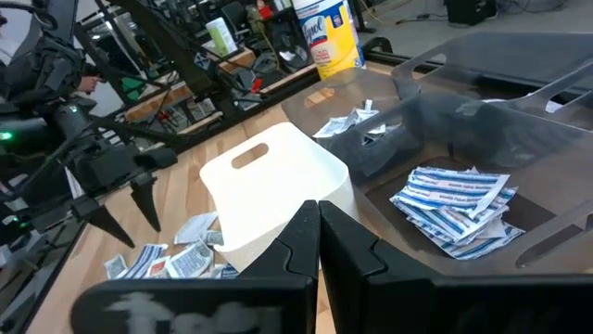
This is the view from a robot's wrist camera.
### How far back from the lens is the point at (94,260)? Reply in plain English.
Maybe 0.486 m.

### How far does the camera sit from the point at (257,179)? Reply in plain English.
It's 0.438 m away.

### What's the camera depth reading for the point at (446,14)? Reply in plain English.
Roughly 3.906 m.

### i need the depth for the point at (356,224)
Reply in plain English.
0.087 m.

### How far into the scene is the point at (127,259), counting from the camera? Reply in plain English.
The camera is 0.450 m from the point at (127,259).

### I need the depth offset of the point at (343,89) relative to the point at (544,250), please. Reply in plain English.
The point at (343,89) sits 0.286 m further back.

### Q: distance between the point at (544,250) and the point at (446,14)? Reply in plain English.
Best guess: 4.571 m.

